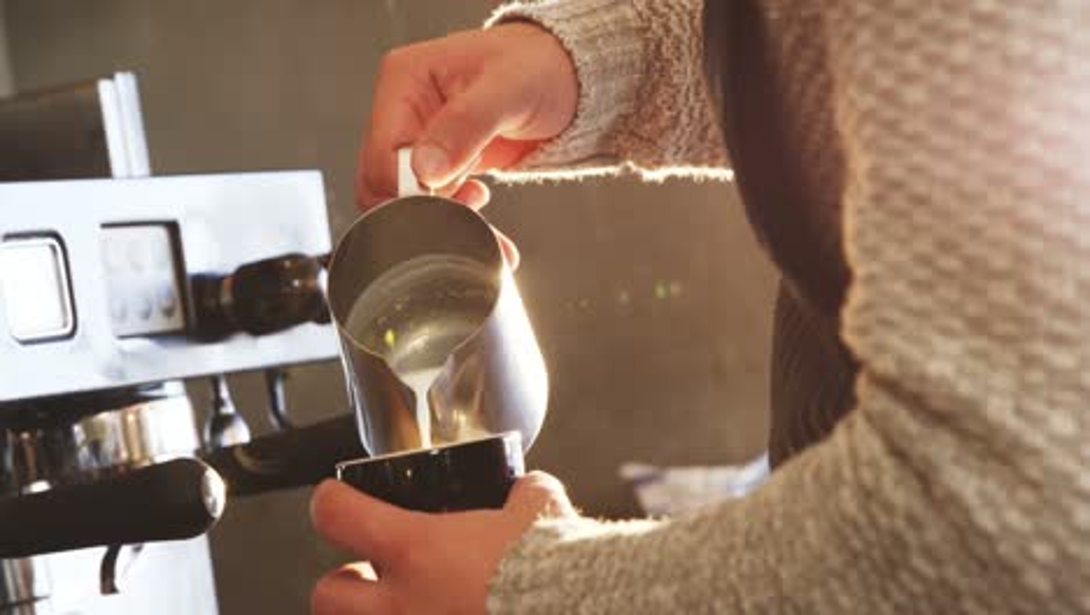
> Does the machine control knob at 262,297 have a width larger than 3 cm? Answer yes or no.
Yes.
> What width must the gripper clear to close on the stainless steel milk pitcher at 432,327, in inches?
3.6 in.
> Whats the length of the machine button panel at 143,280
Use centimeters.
6.0 cm.
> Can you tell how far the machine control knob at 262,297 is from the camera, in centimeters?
121.0 cm.
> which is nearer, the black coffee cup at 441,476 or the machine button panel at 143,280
The black coffee cup.
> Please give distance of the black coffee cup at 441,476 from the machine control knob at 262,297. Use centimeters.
31.4 cm.
